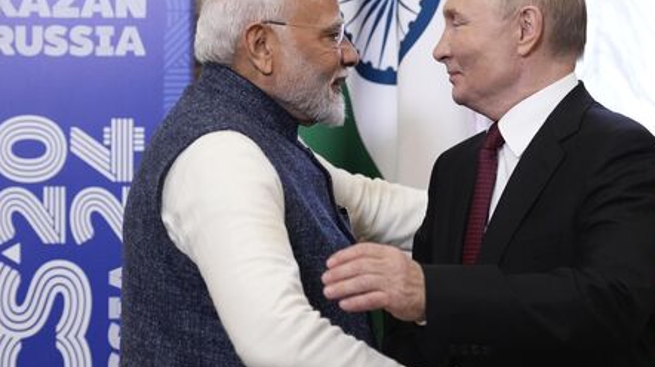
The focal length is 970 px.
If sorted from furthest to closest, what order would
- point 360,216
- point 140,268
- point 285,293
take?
point 360,216
point 140,268
point 285,293

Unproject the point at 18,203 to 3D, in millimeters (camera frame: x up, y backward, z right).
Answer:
(-50, -2419, -771)

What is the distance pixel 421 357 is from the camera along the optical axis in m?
1.81

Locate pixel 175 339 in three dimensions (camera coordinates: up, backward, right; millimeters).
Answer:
(-245, -1519, -238)

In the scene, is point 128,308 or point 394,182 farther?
point 394,182

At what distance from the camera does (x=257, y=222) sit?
1.35 meters

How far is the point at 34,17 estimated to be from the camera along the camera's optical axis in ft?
7.88

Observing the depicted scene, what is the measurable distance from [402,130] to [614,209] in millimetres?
1051

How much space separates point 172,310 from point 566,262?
0.62m

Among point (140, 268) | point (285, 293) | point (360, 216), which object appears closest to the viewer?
point (285, 293)

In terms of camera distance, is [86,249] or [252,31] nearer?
[252,31]

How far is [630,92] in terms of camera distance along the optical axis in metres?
2.69

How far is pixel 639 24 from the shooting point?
269 centimetres

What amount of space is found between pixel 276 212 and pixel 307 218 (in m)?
0.14

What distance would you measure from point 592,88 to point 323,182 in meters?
1.27

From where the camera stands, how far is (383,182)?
2.25 meters

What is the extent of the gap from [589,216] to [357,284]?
0.39 meters

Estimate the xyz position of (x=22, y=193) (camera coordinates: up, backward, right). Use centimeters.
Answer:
(-2, -242, -76)

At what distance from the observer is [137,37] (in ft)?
7.92

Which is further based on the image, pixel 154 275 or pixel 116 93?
pixel 116 93

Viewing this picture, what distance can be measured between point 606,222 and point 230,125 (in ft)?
1.92

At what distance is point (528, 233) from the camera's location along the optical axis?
151 centimetres

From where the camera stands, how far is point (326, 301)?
5.11 ft
